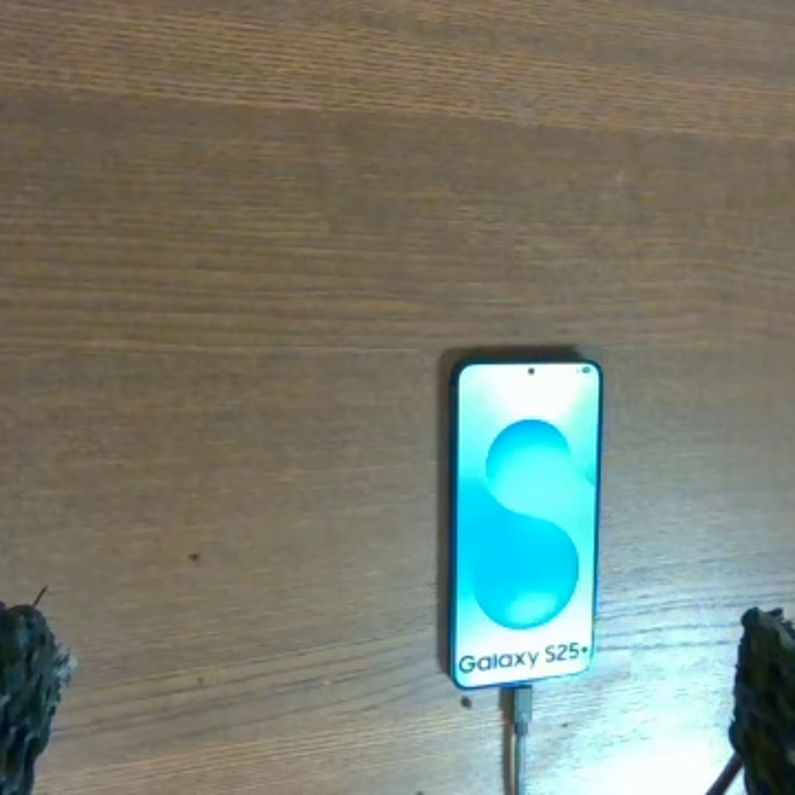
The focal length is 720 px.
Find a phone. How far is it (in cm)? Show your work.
Pixel: (528, 405)
Endpoints: (523, 681), (527, 361)
Apparent size = sqrt((527 - 523)^2 + (681 - 361)^2) = 320 px
Actual size ≈ 15.7 cm
Distance = focal length * actual size / apparent size = 720 * 15.7 / 320 = 35.3 cm
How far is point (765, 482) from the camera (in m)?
0.391
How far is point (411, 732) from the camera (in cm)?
34.6
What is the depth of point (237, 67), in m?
0.298
